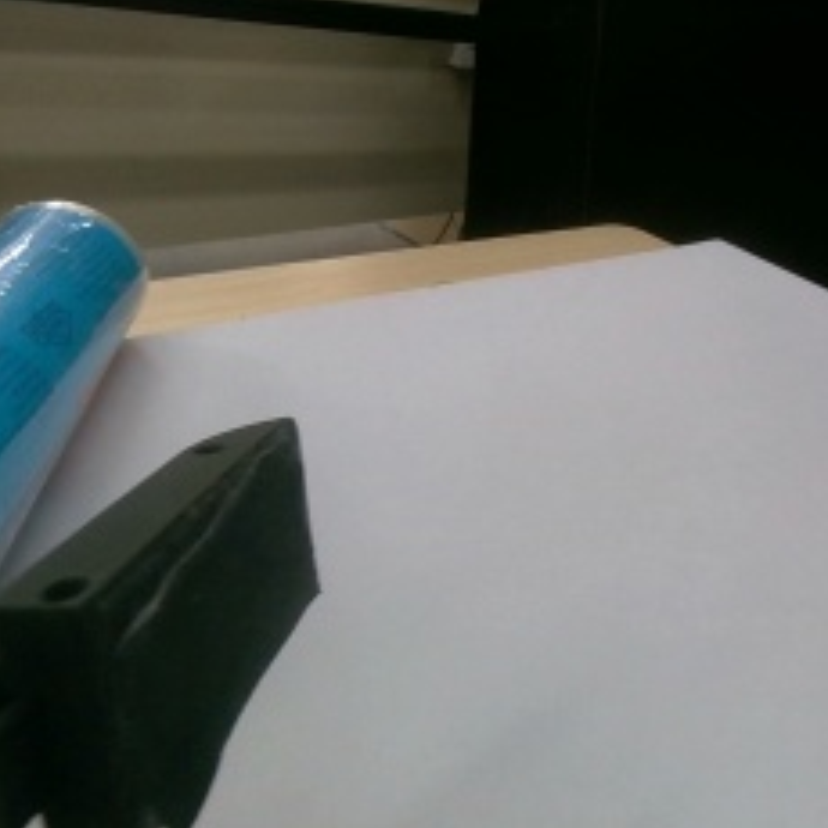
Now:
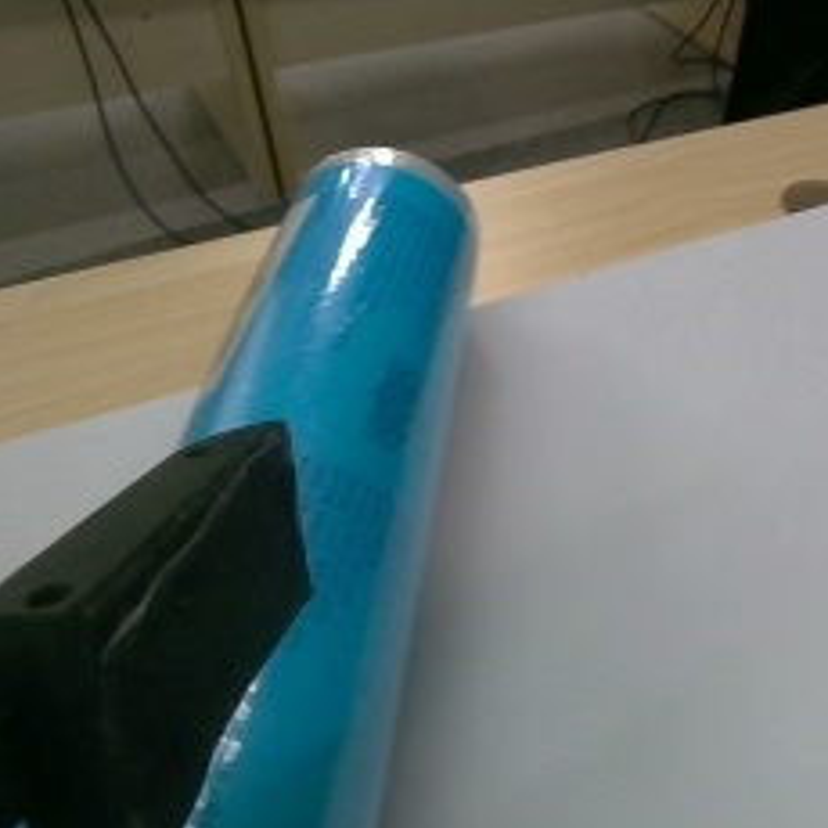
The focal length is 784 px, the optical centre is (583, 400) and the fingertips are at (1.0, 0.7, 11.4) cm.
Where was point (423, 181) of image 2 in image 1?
[104, 227]
